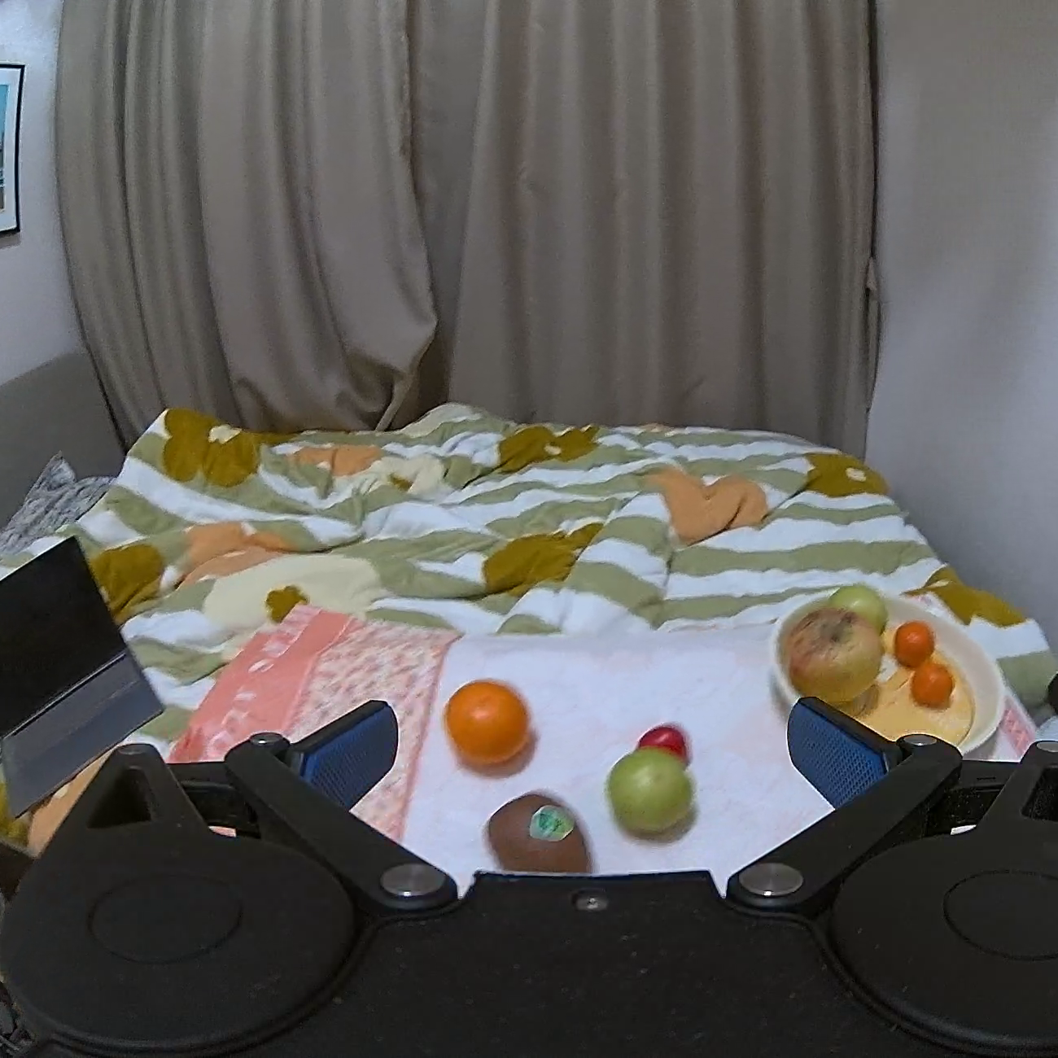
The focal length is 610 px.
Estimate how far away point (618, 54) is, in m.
1.032
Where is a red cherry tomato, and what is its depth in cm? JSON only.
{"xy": [666, 736], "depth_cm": 38.7}
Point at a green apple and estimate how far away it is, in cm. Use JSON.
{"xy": [649, 788], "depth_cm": 33.5}
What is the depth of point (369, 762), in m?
0.123
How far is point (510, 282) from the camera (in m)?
1.360
